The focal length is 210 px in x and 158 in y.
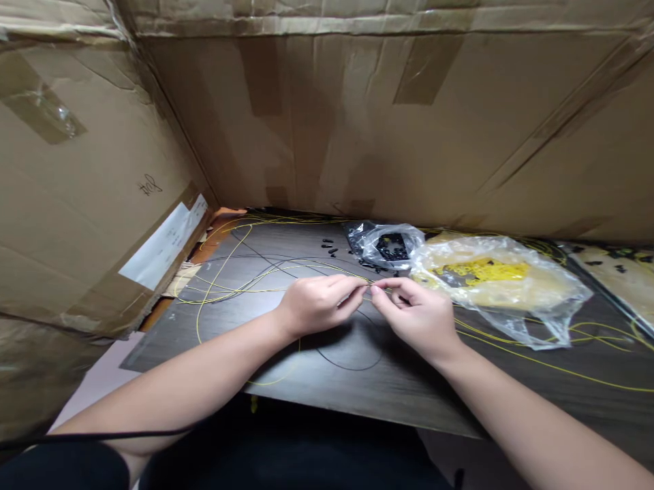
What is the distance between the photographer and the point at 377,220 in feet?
1.846

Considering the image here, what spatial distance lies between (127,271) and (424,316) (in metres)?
0.409

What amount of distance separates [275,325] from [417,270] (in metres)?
0.288

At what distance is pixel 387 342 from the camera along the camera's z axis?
1.077 ft

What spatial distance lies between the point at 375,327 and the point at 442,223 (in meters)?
0.365

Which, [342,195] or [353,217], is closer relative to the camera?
[342,195]

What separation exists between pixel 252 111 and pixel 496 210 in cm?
53.9

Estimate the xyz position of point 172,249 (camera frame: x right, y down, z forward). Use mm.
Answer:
(-296, 12, 379)

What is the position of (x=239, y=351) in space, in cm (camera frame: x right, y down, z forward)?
(-10.2, 16.5, 24.0)

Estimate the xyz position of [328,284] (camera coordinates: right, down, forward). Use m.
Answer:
(0.000, 0.064, 0.262)

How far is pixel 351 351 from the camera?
1.012 ft

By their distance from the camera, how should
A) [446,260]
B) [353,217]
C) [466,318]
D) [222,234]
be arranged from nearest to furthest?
[466,318] → [446,260] → [222,234] → [353,217]

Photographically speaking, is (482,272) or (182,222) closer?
(182,222)

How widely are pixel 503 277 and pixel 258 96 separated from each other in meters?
0.611

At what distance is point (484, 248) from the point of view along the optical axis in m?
0.449

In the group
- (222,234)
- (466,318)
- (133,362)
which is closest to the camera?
(133,362)

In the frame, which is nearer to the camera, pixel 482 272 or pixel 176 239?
pixel 176 239

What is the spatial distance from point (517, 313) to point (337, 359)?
0.308 metres

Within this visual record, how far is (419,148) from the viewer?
1.279ft

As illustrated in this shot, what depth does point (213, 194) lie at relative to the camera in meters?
0.526

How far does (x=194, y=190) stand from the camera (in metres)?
0.449

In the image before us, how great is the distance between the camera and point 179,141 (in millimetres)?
382

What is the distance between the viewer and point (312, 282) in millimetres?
265
